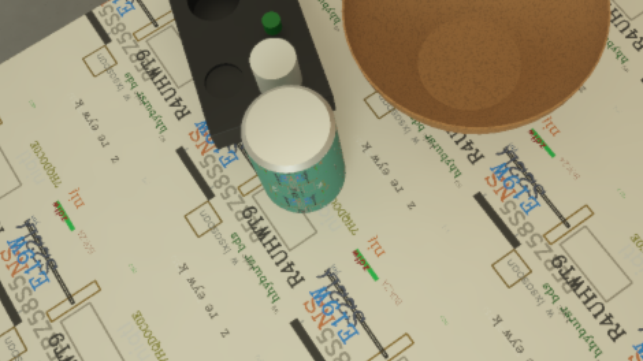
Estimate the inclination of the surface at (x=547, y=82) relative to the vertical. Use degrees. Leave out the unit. 36
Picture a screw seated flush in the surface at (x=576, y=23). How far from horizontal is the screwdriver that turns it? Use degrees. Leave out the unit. 30
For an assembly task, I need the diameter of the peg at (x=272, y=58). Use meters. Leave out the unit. 0.039
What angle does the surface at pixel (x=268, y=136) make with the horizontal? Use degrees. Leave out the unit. 0
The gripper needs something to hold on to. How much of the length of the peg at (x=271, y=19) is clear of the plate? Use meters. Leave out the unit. 0.014
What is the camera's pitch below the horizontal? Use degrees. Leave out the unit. 69
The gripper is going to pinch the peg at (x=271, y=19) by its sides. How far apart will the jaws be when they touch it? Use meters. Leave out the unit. 0.016
